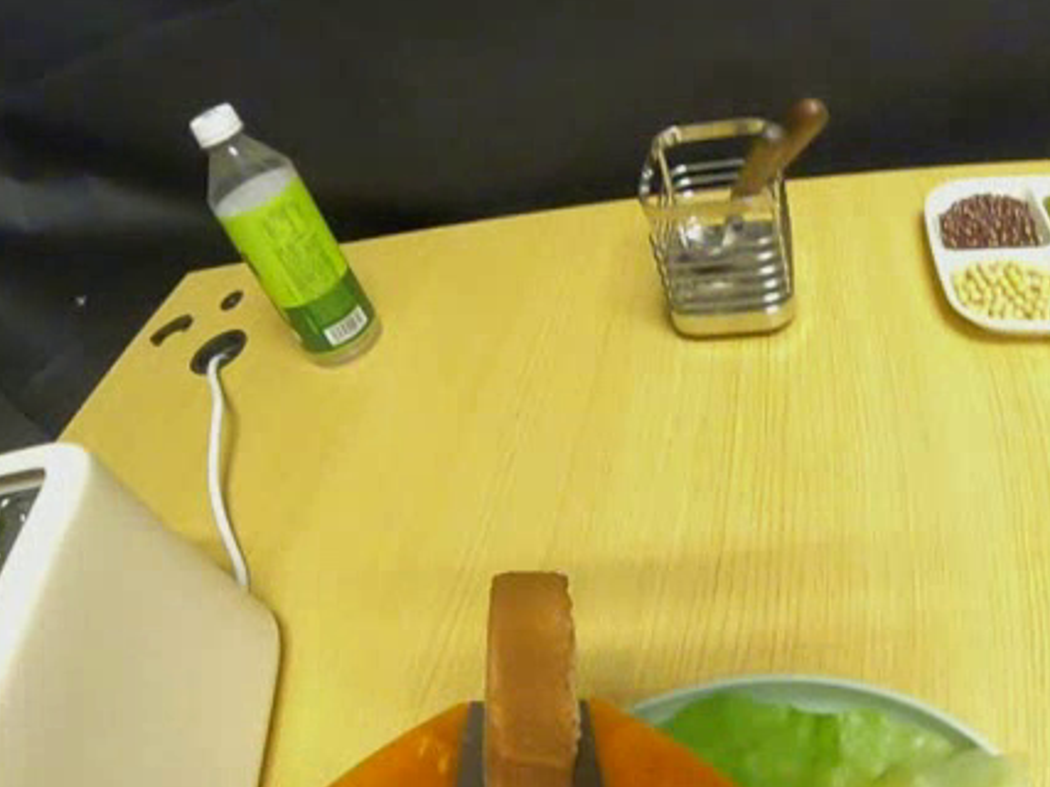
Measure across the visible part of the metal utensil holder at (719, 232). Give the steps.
Physical size ≈ 7.6 cm
Edges: (651, 235), (788, 221)
Apparent size = √((788 − 651)² + (235 − 221)²) = 138 px
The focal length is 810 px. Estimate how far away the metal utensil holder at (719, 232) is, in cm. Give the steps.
Depth = focal length × physical size / apparent size = 810 × 7.6 / 138 = 44.6 cm
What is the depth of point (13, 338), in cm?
80.9
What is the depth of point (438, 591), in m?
0.38
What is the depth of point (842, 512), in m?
0.34
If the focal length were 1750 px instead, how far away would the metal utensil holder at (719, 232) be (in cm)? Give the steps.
Depth = focal length × physical size / apparent size = 1750 × 7.6 / 138 = 96.4 cm
